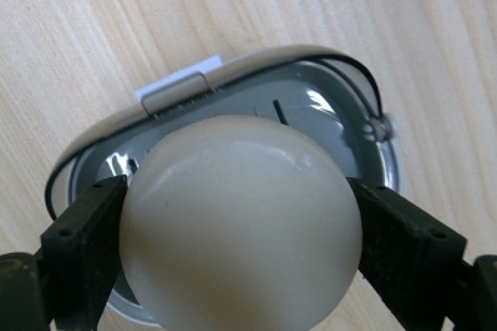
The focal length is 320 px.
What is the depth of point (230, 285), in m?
0.081
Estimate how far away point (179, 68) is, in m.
0.156
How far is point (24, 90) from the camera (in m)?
0.159
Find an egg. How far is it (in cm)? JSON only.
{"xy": [239, 234], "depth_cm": 7.7}
